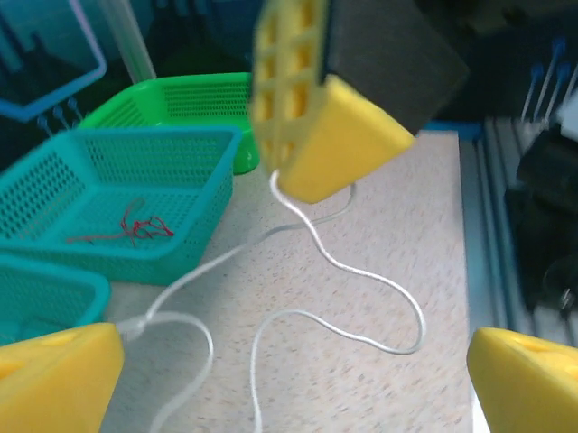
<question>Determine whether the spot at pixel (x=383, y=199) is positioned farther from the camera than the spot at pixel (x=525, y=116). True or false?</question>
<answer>false</answer>
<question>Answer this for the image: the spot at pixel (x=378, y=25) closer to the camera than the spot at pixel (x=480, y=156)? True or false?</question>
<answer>true</answer>
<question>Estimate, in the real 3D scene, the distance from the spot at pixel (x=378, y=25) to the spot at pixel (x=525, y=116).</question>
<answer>26.7 in</answer>
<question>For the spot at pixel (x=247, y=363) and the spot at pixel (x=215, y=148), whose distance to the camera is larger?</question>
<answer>the spot at pixel (x=215, y=148)</answer>
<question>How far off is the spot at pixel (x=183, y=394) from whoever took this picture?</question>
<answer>13.7 in</answer>
